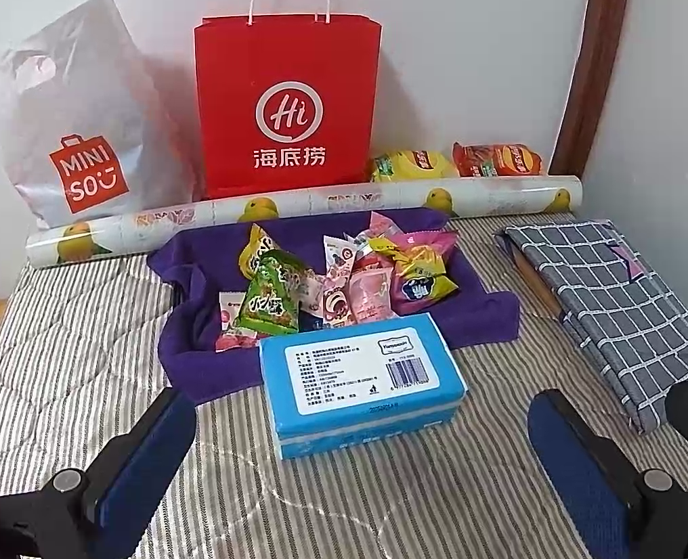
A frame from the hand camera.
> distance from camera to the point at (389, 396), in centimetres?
The point at (389, 396) sits about 31.1 cm away.
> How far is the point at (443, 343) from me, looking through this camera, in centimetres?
Estimated at 35.3 cm.
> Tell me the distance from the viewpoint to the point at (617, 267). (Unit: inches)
Roughly 20.3 in.
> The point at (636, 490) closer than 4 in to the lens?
Yes
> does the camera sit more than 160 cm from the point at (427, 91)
No
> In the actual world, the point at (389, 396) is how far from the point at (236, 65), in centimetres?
roughly 39.9 cm
